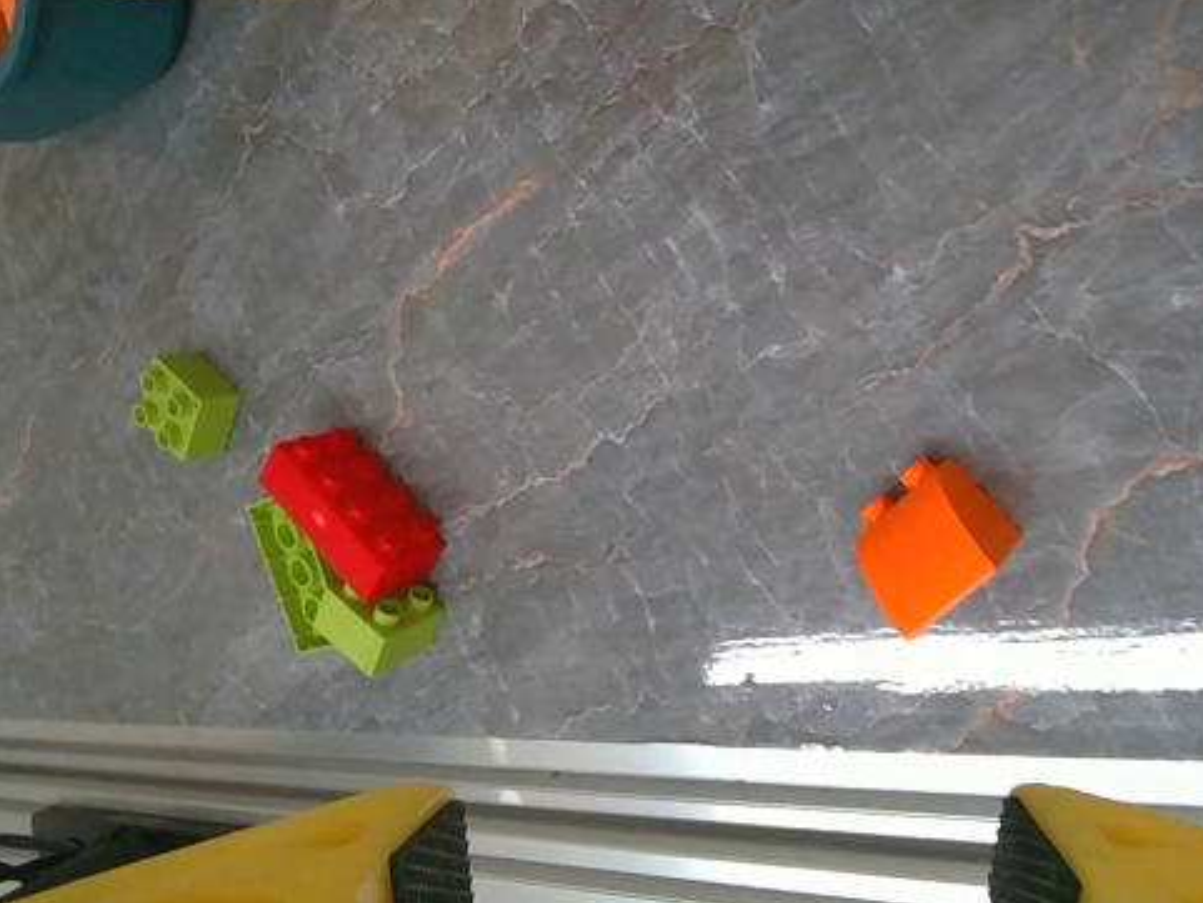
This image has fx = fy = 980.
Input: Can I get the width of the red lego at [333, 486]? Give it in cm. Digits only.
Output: 3.5
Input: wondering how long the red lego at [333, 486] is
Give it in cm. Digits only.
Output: 6.8
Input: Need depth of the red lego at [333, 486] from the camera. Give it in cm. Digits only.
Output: 34.3
